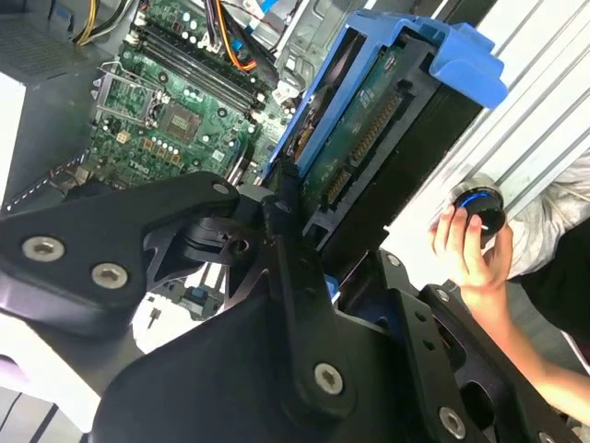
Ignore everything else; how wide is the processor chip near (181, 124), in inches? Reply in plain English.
In reality, the processor chip near (181, 124) is 1.5 in wide.
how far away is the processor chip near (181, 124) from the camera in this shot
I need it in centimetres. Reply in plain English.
The range from the camera to the processor chip near (181, 124) is 43.8 cm.
